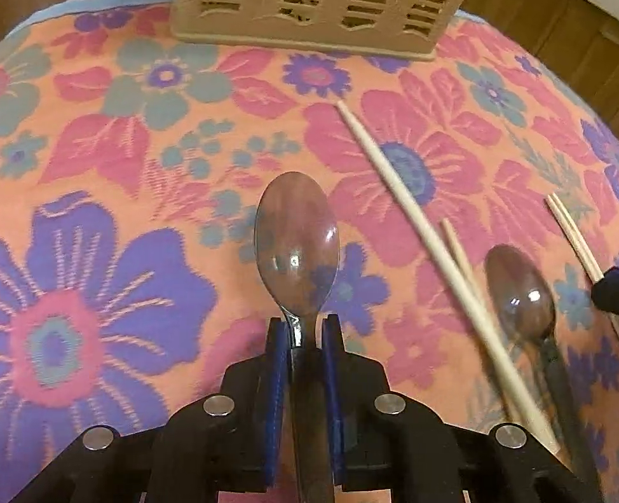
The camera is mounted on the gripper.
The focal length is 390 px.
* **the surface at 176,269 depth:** 13.7 cm
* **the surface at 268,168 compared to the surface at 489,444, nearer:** the surface at 489,444
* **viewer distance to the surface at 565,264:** 18.6 cm
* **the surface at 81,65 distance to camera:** 17.3 cm
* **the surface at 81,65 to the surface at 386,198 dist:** 18.0 cm
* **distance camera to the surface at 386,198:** 17.5 cm
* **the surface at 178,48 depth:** 19.5 cm
